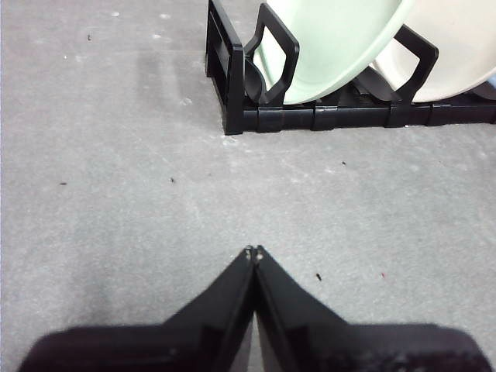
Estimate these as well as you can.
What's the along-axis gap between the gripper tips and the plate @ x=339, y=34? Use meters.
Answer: about 0.220 meters
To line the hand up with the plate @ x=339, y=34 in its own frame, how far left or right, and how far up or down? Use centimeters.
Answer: right 7.5 centimeters; up 8.8 centimeters
